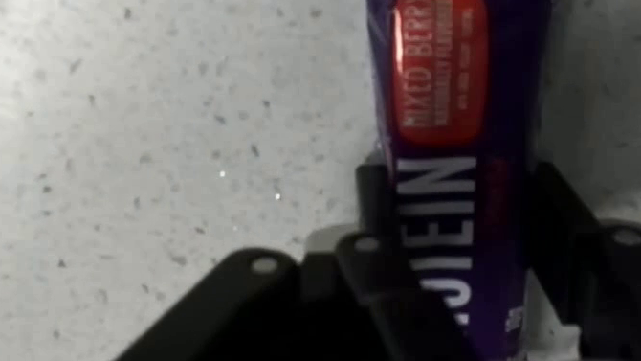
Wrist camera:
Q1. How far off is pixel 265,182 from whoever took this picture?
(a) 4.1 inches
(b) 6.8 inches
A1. b

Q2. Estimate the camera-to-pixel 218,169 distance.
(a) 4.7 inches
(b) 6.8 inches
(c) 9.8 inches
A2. b

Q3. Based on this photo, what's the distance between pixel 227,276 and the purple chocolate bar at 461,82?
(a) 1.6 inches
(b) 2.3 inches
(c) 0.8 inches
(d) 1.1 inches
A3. b

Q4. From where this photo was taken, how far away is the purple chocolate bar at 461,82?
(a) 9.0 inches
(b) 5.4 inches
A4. b

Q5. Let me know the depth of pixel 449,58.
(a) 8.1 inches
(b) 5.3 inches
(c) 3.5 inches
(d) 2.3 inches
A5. b

